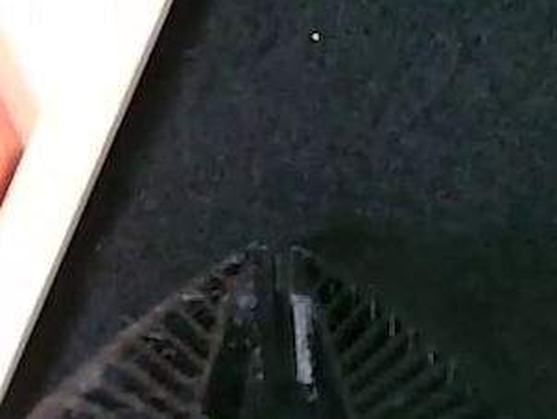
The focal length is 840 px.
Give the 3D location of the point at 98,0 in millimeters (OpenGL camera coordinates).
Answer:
(-26, 31, -125)

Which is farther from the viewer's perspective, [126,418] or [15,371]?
[15,371]

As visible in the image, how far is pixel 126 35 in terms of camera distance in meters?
0.123

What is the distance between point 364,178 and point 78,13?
0.165 feet

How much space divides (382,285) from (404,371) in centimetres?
3.5

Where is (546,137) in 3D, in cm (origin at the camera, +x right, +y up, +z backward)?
(4.4, 1.2, -13.6)

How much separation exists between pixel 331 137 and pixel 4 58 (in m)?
0.050

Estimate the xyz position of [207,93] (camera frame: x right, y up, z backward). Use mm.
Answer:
(-11, 18, -130)

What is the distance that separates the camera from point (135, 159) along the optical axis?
0.429ft

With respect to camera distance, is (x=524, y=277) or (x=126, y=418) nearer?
(x=126, y=418)

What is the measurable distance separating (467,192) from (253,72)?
0.131 feet

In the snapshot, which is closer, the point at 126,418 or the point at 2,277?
the point at 126,418

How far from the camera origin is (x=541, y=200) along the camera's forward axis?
0.450 feet

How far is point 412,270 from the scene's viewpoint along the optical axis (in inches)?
5.40

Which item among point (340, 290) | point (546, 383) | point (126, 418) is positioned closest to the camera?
point (126, 418)

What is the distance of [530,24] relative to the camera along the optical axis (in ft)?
0.434

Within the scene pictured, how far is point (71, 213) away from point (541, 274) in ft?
0.250

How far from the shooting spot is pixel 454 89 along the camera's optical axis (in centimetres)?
13.3

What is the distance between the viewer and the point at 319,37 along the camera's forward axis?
130mm

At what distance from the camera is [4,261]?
12.6 centimetres

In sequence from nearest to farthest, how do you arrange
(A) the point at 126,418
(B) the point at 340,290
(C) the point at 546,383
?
1. (A) the point at 126,418
2. (B) the point at 340,290
3. (C) the point at 546,383

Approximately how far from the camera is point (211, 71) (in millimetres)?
130

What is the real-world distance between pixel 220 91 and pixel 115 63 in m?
0.016
